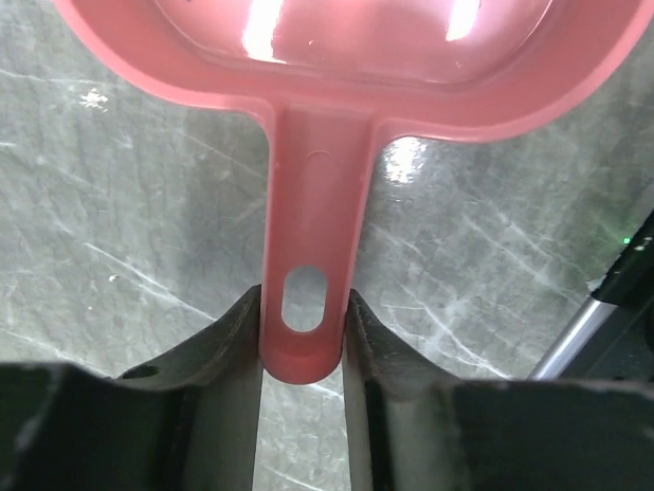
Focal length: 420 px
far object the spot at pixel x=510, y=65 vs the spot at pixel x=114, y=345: The spot at pixel x=114, y=345.
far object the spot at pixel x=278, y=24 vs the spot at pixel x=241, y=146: The spot at pixel x=241, y=146.
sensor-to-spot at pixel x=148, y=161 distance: 0.14 m.
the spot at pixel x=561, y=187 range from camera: 0.15 m.
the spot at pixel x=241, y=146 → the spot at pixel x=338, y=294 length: 0.06 m.
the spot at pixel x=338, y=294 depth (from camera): 0.13 m.
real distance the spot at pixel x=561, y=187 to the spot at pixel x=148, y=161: 0.15 m.
